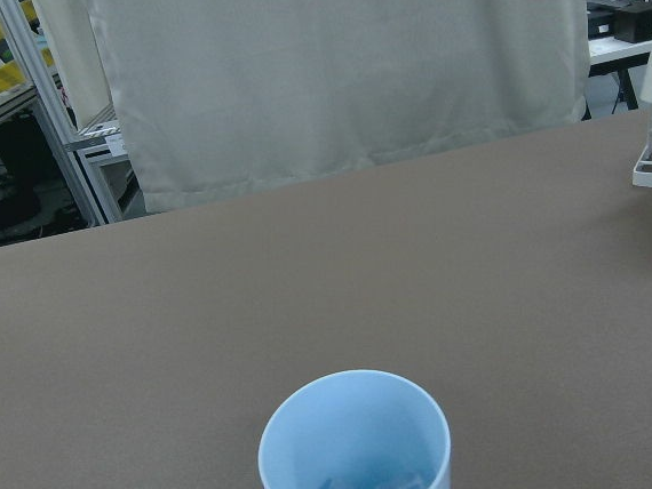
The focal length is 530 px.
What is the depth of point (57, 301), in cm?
52.9
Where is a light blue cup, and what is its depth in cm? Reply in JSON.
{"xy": [355, 429], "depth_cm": 24.9}
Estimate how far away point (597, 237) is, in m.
0.43
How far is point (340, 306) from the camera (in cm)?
42.4
